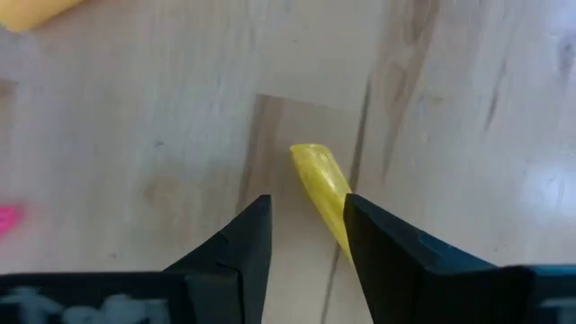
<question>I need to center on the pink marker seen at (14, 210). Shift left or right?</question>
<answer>Left.</answer>
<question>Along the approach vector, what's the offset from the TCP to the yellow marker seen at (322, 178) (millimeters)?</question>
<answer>Approx. 10mm.</answer>
